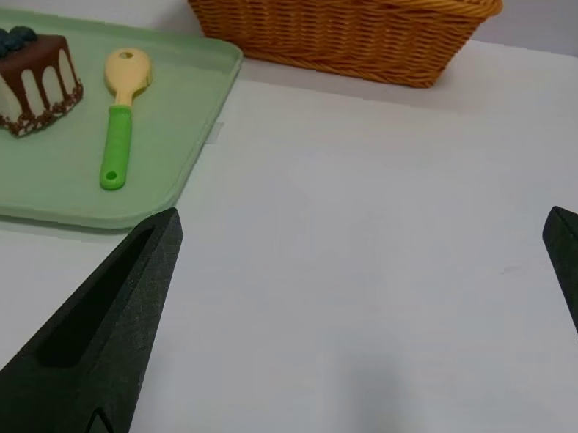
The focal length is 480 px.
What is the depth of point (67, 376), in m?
0.070
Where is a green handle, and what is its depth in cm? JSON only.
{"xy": [115, 158], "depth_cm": 28.7}
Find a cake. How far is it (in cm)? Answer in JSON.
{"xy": [1, 69], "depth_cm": 27.8}
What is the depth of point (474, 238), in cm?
28.7
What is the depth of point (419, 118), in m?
0.395
